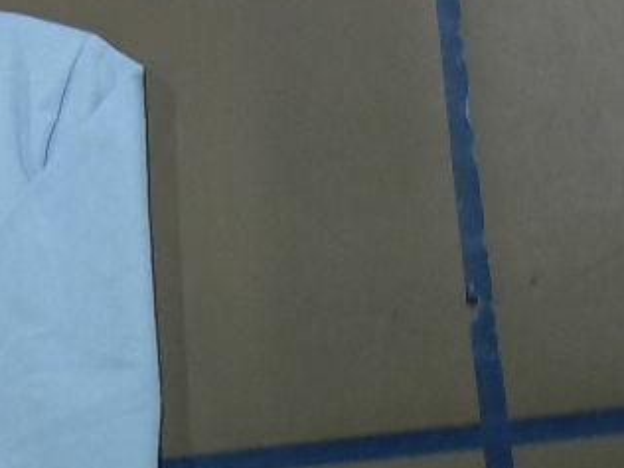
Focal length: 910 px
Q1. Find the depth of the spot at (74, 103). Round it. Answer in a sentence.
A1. The z-distance from the camera to the spot at (74, 103) is 17 in.

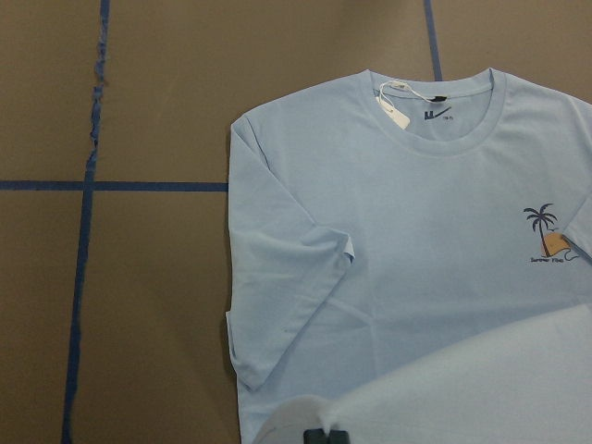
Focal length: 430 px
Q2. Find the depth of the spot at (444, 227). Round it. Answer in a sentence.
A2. The z-distance from the camera to the spot at (444, 227) is 19 in.

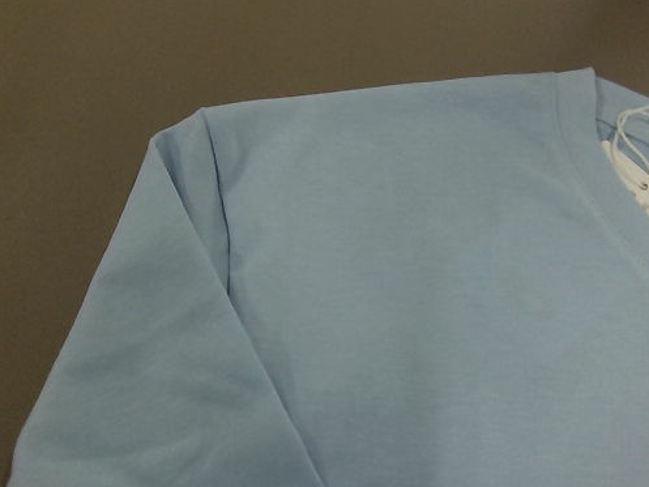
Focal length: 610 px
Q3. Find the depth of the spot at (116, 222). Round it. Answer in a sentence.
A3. The z-distance from the camera to the spot at (116, 222) is 9 in.

